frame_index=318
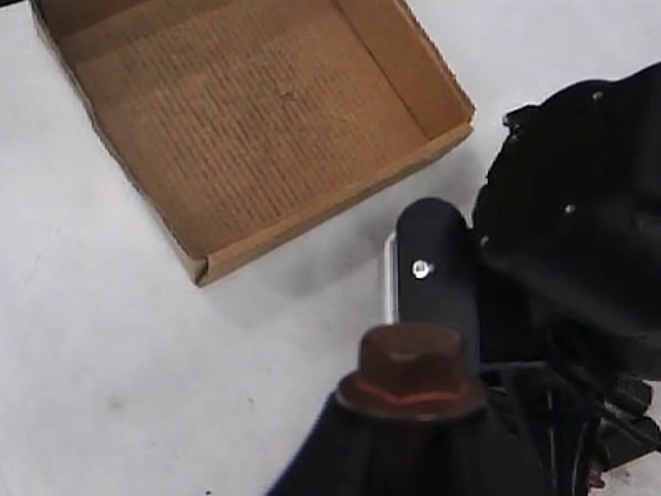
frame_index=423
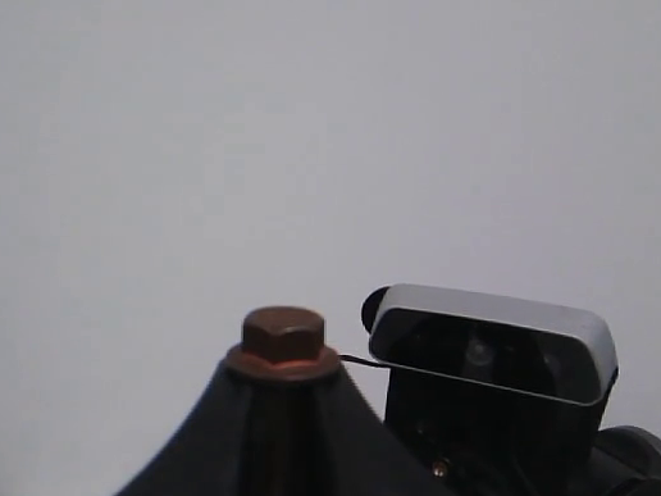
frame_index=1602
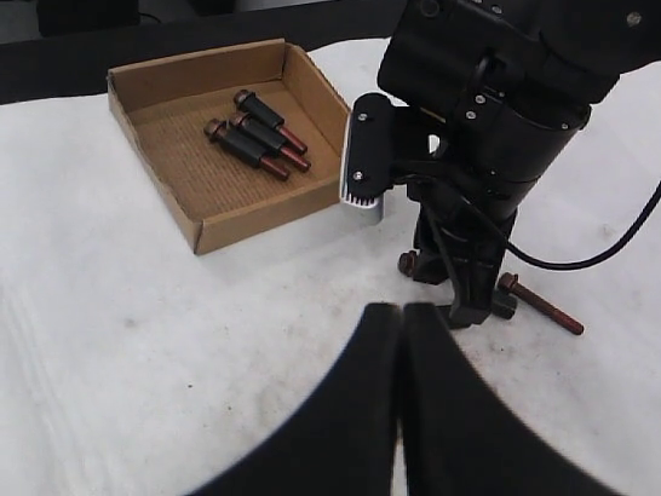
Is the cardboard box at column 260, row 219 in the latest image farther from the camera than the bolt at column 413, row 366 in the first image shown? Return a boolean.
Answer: True
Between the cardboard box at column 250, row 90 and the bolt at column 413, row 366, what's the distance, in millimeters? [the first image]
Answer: 336
